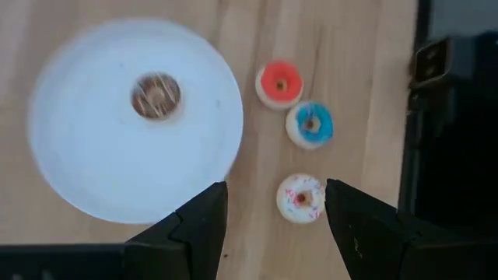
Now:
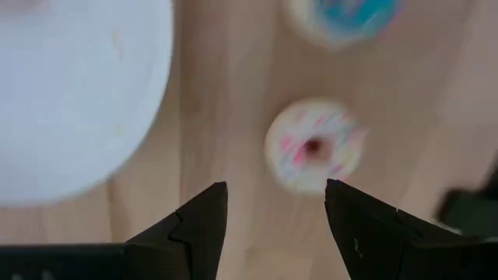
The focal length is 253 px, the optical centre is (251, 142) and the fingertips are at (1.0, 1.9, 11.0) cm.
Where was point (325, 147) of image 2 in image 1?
[308, 196]
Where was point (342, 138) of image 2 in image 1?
[316, 192]
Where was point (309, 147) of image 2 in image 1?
[299, 198]
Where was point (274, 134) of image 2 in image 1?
[281, 189]
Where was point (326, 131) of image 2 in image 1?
[308, 187]
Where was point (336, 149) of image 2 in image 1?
[313, 197]
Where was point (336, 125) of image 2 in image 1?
[312, 184]
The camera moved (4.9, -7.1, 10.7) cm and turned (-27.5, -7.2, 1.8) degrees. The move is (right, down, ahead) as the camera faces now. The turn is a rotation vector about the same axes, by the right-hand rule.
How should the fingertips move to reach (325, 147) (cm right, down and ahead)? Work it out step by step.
In image 1: (308, 196)
Lens distortion: small
With the camera's turn undone = (308, 196) rotated by (27.5, 7.2, -1.8) degrees = (344, 69)
Shift in y = 69 - 147 = -78 px
Pixels from centre = 69 - 142 = -73 px
Depth = (focal length * move down - pixels from centre * move ahead) / shift = (253 * (-7.1) - (-73) * 10.7) / (-78) = (-1796.3 - (-781.1)) / (-78) = -1015.2 / (-78) = 13.0 cm
Right of the camera = (x - centre x) * depth / focal length = (325 - 251) * 13.0 / 253 = 3.8 cm
Down from the camera = (y - centre y) * depth / focal length = (147 - 142) * 13.0 / 253 = 0.3 cm
From the fingertips = (right, down, depth) - fingertips = (3.8, 0.3, 13.0) - (1.0, 1.9, 11.0) = (2.8, -1.6, 2.0) cm
Between the fingers? no
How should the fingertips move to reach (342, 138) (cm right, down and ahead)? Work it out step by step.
In image 1: (316, 192)
Lens distortion: small
With the camera's turn undone = (316, 192) rotated by (27.5, 7.2, -1.8) degrees = (354, 64)
Shift in y = 64 - 138 = -74 px
Pixels from centre = 64 - 142 = -78 px
Depth = (focal length * move down - pixels from centre * move ahead) / shift = (253 * (-7.1) - (-78) * 10.7) / (-74) = (-1796.3 - (-834.6)) / (-74) = -961.7 / (-74) = 13.0 cm
Right of the camera = (x - centre x) * depth / focal length = (342 - 251) * 13.0 / 253 = 4.7 cm
Down from the camera = (y - centre y) * depth / focal length = (138 - 142) * 13.0 / 253 = -0.2 cm
From the fingertips = (right, down, depth) - fingertips = (4.7, -0.2, 13.0) - (1.0, 1.9, 11.0) = (3.7, -2.1, 2.0) cm
Between the fingers? no
